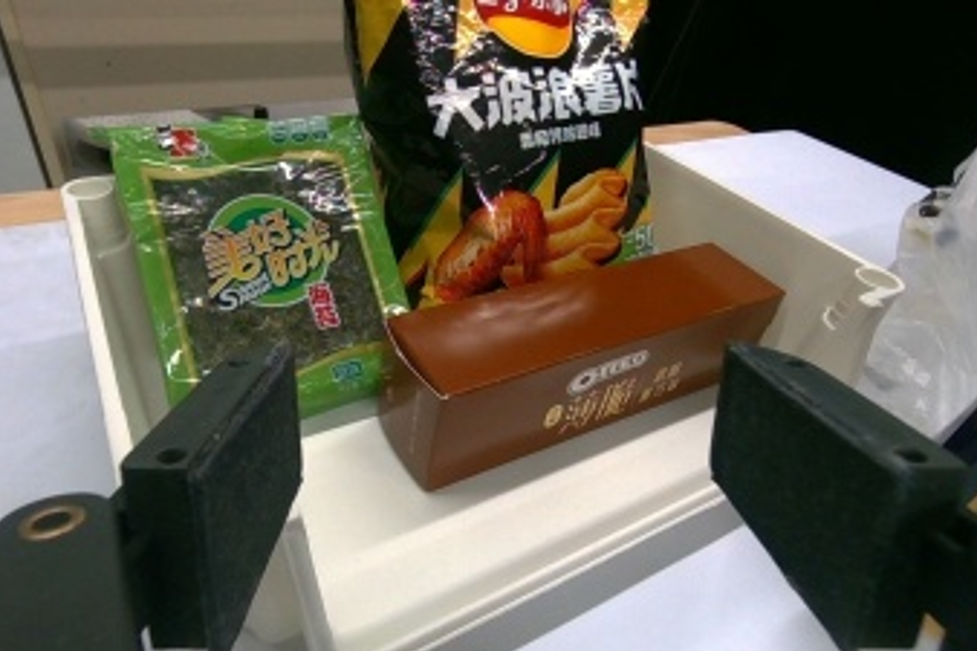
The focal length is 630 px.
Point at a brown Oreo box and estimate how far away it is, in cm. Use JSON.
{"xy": [530, 363], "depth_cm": 23.1}
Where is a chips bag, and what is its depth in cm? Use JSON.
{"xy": [495, 79], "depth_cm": 25.5}
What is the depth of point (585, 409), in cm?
26.4
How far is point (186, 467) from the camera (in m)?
0.068
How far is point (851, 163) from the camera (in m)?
0.603
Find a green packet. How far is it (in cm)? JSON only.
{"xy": [252, 209], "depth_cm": 26.4}
